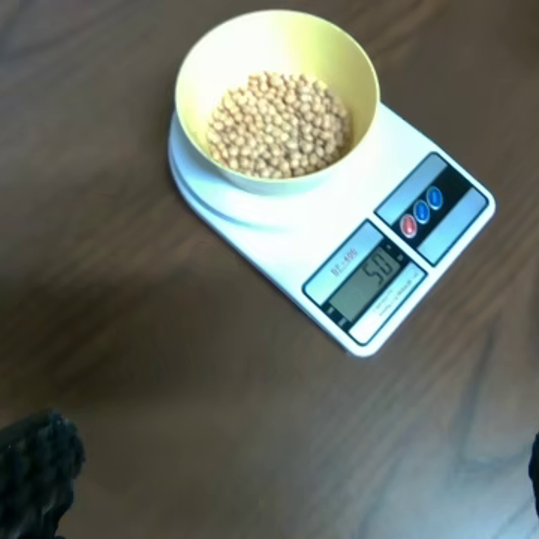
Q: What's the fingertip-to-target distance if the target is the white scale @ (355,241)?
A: 23.3 cm
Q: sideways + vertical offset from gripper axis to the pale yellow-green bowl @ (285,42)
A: left by 1.6 cm and up by 6.6 cm
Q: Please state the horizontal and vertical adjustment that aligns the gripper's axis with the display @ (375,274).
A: right by 4.2 cm and down by 7.0 cm
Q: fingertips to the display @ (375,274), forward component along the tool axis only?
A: 21.2 cm
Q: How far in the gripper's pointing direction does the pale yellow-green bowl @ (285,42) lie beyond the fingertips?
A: 27.9 cm
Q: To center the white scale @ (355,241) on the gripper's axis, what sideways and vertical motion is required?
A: right by 3.0 cm and down by 5.2 cm
